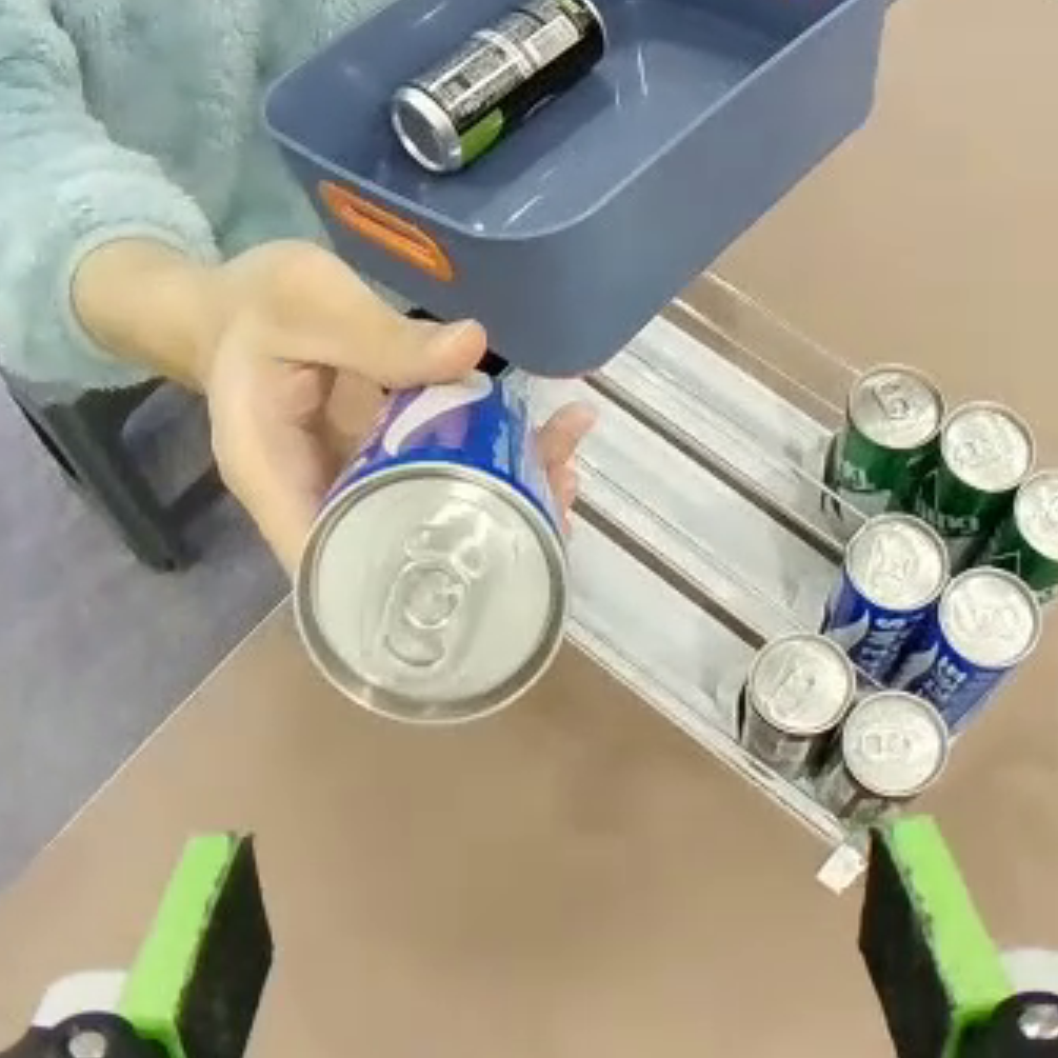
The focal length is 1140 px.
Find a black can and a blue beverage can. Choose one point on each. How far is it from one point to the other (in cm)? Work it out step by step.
Black can: at (544, 42), depth ≈ 55.1 cm
Blue beverage can: at (895, 563), depth ≈ 54.2 cm
Difference across the image ≈ 31.5 cm
Depth difference = 55.1 - 54.2 = 0.9 cm
Distance = √(difference across the image² + depth difference²) = √(31.5² + 0.9²) = 31.5 cm
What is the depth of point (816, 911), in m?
0.605
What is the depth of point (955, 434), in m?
0.568
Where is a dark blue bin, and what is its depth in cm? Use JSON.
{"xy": [677, 165], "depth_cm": 45.1}
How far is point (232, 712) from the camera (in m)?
0.682
